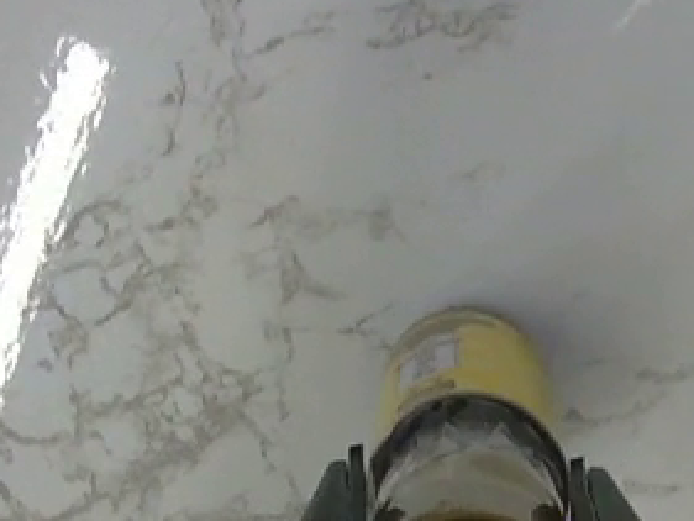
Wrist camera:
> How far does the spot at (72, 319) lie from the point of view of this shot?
Estimated at 28.0 centimetres.
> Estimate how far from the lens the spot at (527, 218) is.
Depth: 26.4 centimetres.
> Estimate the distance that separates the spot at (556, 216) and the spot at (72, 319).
Roughly 13.6 centimetres in a straight line.
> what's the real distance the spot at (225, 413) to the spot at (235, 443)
Best guess: 0.9 centimetres.
